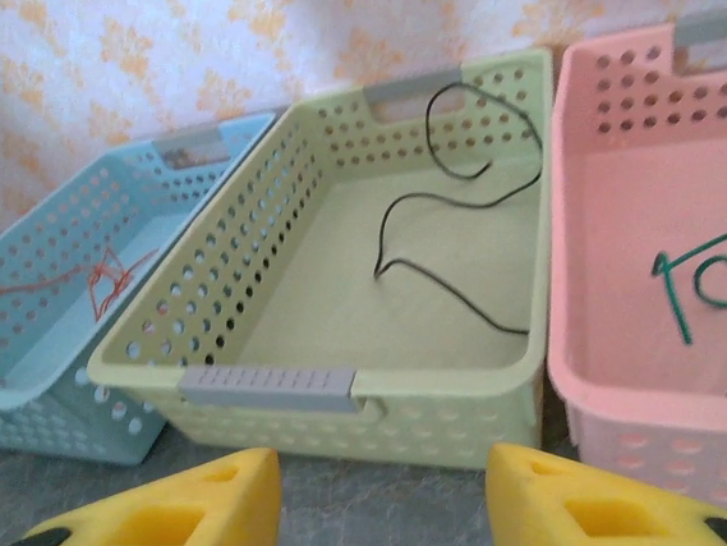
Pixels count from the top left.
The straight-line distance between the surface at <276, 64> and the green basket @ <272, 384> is 32.0 cm.
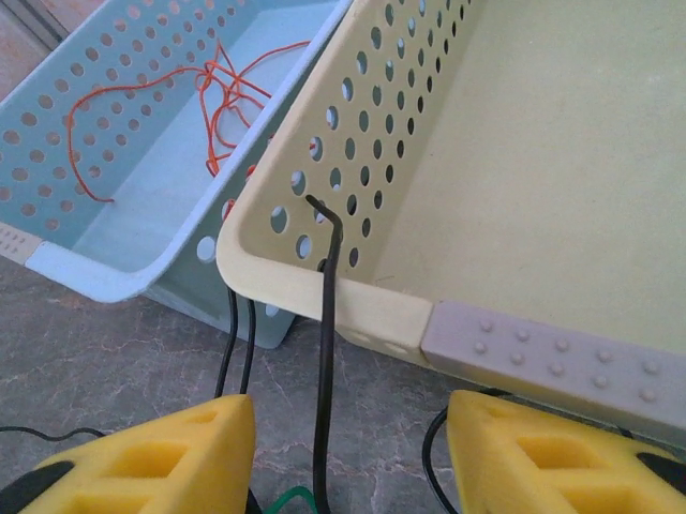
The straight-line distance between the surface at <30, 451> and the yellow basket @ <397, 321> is 22.6 cm.
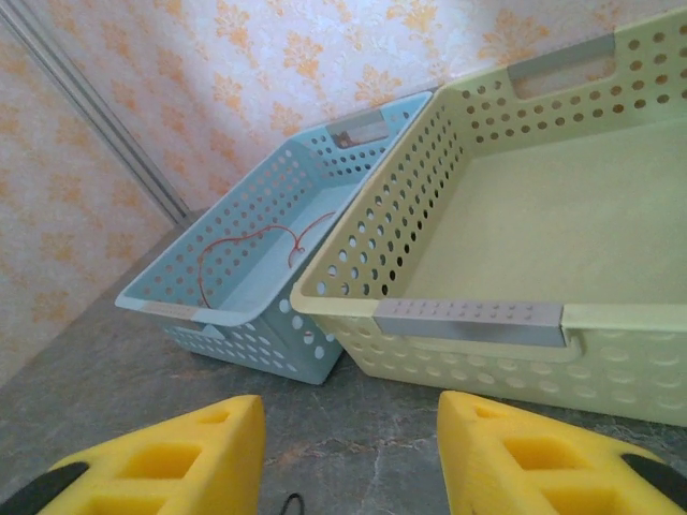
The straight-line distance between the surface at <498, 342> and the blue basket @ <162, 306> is 24.5 cm.
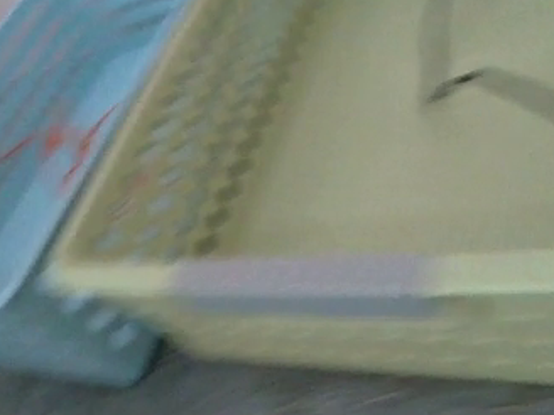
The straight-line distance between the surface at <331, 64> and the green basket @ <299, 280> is 22.3 cm.
